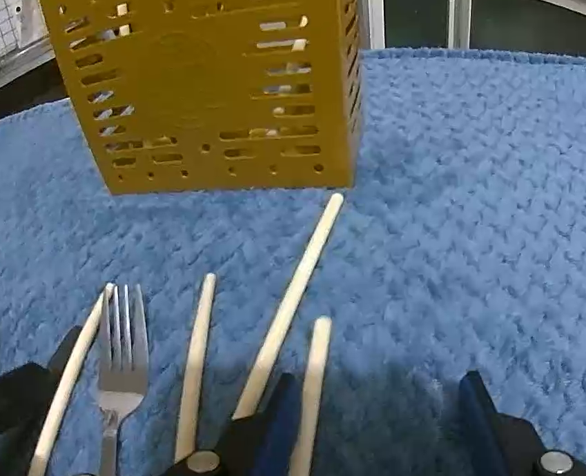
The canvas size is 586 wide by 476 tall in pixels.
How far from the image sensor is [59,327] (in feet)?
0.576

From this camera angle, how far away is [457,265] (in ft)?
0.529

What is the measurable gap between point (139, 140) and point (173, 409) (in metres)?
0.143

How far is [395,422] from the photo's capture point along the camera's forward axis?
0.120m

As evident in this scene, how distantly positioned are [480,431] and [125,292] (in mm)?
156

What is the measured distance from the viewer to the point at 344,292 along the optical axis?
162 millimetres

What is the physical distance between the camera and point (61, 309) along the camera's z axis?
18.3 centimetres

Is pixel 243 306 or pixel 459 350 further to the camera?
pixel 243 306

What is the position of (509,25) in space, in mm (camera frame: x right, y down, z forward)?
(575, -624, 984)

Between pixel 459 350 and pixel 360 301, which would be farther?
pixel 360 301

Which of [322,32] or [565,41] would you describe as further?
[565,41]

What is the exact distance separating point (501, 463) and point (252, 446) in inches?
2.08

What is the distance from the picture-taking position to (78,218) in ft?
0.779

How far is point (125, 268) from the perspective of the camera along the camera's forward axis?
19.5cm

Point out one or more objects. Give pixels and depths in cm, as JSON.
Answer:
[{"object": "yellow holder", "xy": [210, 93], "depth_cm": 19.0}, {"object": "blue towel", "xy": [583, 265], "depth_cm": 14.8}, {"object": "fork", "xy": [122, 362], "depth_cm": 15.5}]

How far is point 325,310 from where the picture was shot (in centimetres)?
15.7

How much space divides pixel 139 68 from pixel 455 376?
0.192 metres

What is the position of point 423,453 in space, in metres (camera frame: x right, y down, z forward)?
(0.037, 0.064, 0.111)
